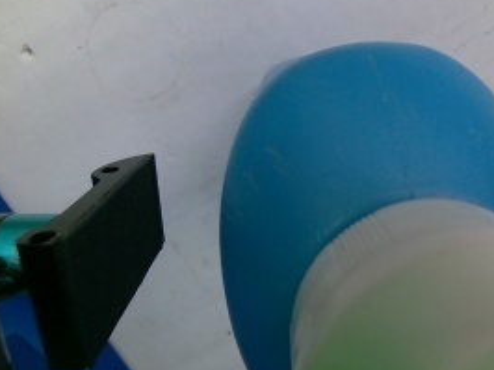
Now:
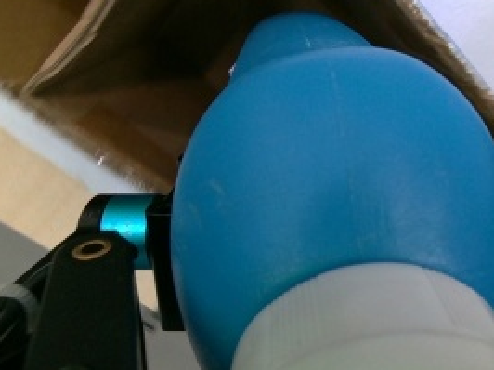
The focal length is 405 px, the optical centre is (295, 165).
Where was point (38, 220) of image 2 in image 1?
out of view
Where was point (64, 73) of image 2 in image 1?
out of view
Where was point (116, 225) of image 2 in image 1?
on the gripper
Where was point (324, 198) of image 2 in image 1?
moved
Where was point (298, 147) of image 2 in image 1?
moved
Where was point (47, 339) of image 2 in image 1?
on the gripper
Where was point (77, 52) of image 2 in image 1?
out of view
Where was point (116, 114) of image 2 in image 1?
out of view
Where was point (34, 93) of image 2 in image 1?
out of view
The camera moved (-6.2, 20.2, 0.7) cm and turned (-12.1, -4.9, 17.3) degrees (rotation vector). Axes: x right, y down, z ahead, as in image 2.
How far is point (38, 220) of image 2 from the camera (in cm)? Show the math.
Same point in image 1: out of view, so can't triangulate
Depth ≈ 32.8 cm
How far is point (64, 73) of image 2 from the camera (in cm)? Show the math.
Same point in image 1: out of view, so can't triangulate
Depth ≈ 12.3 cm
